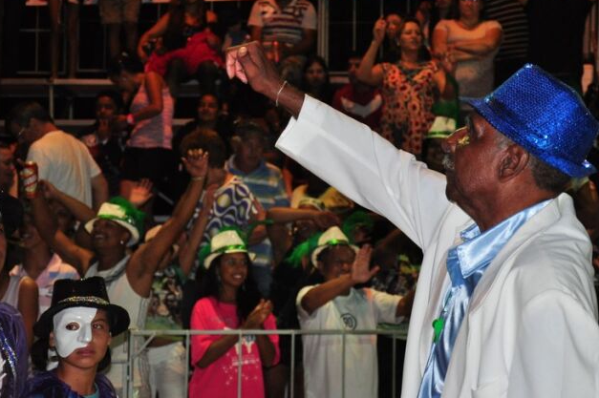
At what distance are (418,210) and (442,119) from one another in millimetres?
5439

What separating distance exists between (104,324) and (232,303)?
2012 millimetres

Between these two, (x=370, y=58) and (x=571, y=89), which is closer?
(x=571, y=89)

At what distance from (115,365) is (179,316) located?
996 mm

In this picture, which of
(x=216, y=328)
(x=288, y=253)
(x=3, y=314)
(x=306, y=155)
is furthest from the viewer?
(x=288, y=253)

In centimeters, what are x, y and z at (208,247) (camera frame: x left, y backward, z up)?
(58, -773, -31)

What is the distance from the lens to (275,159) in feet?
33.3

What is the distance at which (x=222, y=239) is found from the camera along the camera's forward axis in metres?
7.61

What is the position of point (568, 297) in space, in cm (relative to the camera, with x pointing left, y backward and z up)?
(-64, -290, -23)

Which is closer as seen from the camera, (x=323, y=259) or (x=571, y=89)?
(x=571, y=89)

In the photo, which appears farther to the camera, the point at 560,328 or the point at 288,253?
the point at 288,253

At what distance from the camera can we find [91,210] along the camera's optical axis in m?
8.60

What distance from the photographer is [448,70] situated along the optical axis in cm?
997

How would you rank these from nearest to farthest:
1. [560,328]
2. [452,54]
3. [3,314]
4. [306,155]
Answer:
[560,328]
[306,155]
[3,314]
[452,54]

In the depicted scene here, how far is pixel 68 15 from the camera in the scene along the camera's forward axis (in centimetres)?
1258

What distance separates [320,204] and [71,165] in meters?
1.86

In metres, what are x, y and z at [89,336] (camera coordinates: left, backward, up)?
(0.92, -5.37, -0.61)

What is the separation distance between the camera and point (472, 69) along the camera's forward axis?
10.4 metres

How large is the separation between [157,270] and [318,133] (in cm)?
411

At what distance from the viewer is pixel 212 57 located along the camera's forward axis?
1121cm

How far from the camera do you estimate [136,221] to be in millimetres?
7680

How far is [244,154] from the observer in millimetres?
9093

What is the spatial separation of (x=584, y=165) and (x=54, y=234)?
16.9 feet
